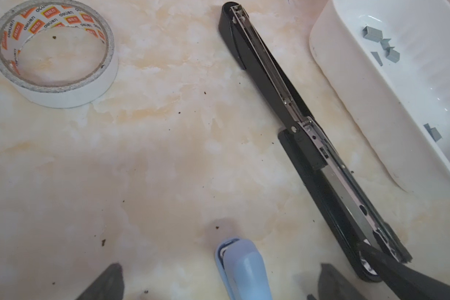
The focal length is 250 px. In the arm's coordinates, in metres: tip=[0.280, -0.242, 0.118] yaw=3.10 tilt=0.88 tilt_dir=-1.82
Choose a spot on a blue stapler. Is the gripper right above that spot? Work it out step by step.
Blue stapler: at (239, 259)
Where the gripper would land: (182, 263)
Offset right in the picture ≈ 0.034 m
Offset up in the picture ≈ 0.003 m
Picture right, in the arm's axes = (cos(yaw), sin(yaw)) = (cos(3.10), sin(3.10)) = (-0.999, 0.042)
Picture up, in the arm's axes = (-sin(yaw), cos(yaw)) = (-0.042, -0.999)
Move = offset right × picture right + offset up × picture up = 0.034 × (-0.999, 0.042) + 0.003 × (-0.042, -0.999) = (-0.034, -0.002) m
Goal = tip + move = (0.280, -0.242) + (-0.034, -0.002) = (0.246, -0.244) m
Length of the move = √((-0.034)² + (-0.002)²) = 0.034 m
Lined up (within 0.02 m)? 0.034 ≥ 0.02, so no
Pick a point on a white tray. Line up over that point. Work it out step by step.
White tray: at (447, 87)
Where the gripper would land: (182, 263)
Offset right in the picture ≈ 0.317 m
Offset up in the picture ≈ 0.178 m
Picture right, in the arm's axes = (cos(yaw), sin(yaw)) = (cos(3.10), sin(3.10)) = (-0.999, 0.042)
Picture up, in the arm's axes = (-sin(yaw), cos(yaw)) = (-0.042, -0.999)
Move = offset right × picture right + offset up × picture up = 0.317 × (-0.999, 0.042) + 0.178 × (-0.042, -0.999) = (-0.324, -0.165) m
Goal = tip + move = (0.280, -0.242) + (-0.324, -0.165) = (-0.044, -0.407) m
Length of the move = √((-0.324)² + (-0.165)²) = 0.364 m
Lined up to begin with (within 0.02 m)? 0.364 ≥ 0.02, so no
